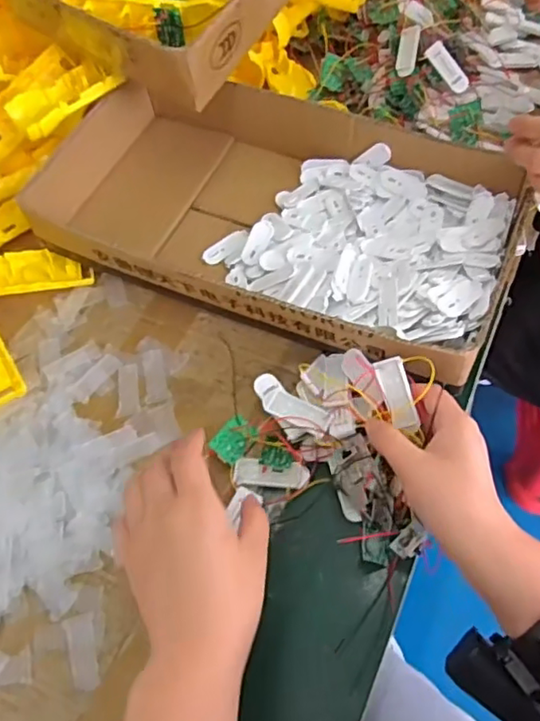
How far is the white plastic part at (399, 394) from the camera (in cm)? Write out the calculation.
Edges: (386, 359), (409, 433)
Actual size ~ 5.7 cm
Size in the image = sqrt((409 - 386)**2 + (433 - 359)**2) = 77 px
Focal length ~ 590 px
Depth = focal length * actual size / size in the image = 590 * 5.7 / 77 = 43.7 cm
